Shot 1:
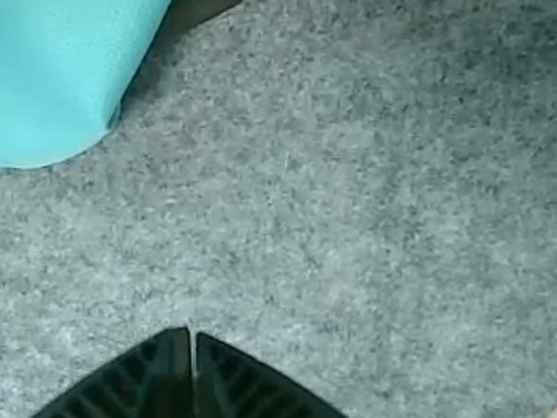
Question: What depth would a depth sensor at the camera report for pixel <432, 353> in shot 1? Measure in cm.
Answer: approximately 21.8cm

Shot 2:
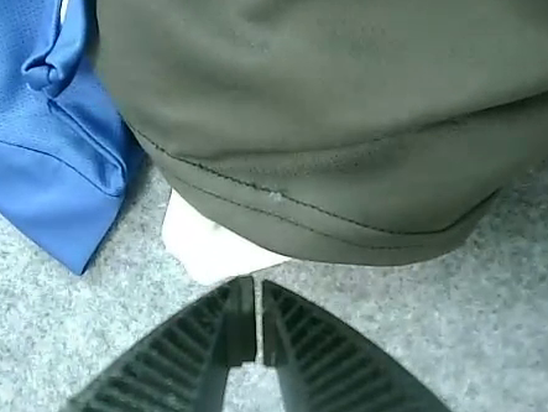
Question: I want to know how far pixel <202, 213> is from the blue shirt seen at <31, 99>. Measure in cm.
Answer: approximately 7.3cm

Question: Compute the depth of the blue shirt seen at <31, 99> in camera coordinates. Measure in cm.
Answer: approximately 19.2cm

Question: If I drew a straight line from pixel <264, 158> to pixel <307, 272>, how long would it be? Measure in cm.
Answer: approximately 4.8cm

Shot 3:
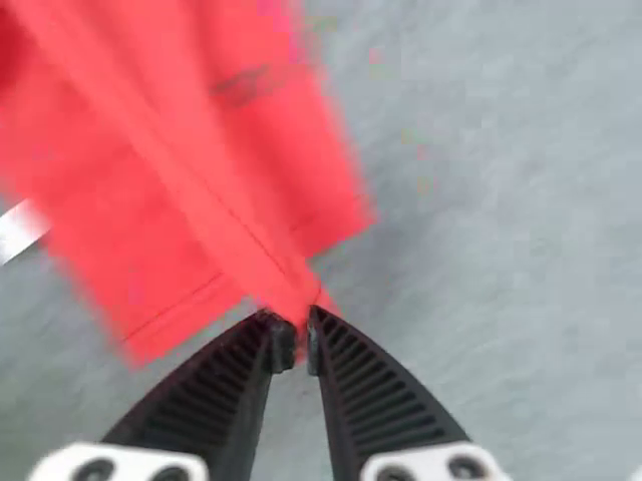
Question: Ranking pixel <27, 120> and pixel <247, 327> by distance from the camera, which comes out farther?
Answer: pixel <27, 120>

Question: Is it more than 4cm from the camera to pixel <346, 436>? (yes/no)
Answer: yes

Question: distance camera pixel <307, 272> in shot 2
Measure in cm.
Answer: approximately 18.8cm

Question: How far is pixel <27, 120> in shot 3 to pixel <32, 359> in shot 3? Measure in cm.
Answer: approximately 10.3cm

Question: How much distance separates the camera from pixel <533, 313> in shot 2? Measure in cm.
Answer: approximately 16.9cm

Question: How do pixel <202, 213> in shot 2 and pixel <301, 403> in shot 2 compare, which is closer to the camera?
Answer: pixel <301, 403> in shot 2

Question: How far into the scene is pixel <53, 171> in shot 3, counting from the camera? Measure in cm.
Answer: approximately 19.2cm

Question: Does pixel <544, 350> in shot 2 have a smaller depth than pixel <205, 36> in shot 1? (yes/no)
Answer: yes

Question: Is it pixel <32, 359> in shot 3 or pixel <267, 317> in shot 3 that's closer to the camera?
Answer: pixel <267, 317> in shot 3

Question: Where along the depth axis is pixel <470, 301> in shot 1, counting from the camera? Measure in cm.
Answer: approximately 21.3cm

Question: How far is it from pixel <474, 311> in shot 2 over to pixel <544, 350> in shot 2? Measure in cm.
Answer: approximately 2.3cm

